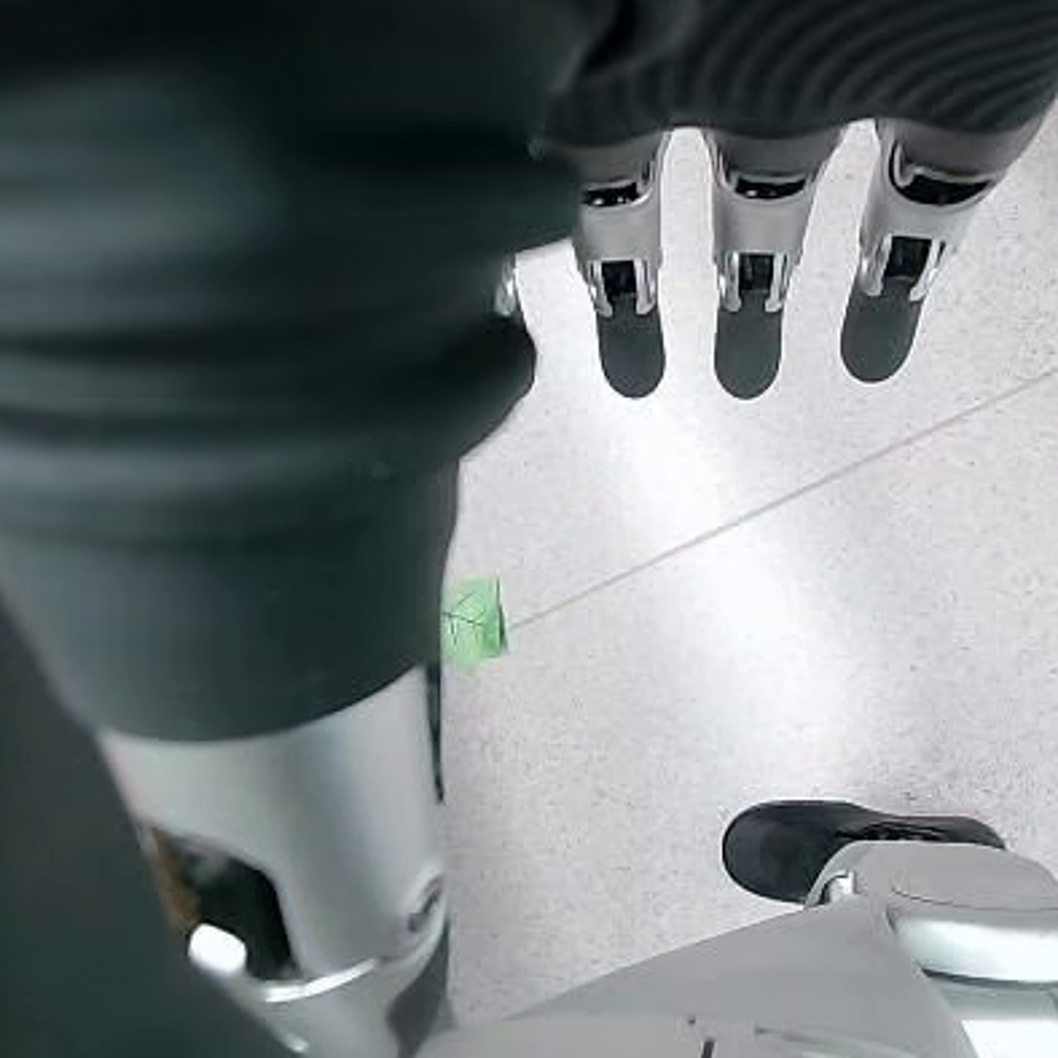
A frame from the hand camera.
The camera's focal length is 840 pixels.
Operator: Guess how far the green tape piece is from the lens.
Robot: 71.7 centimetres.
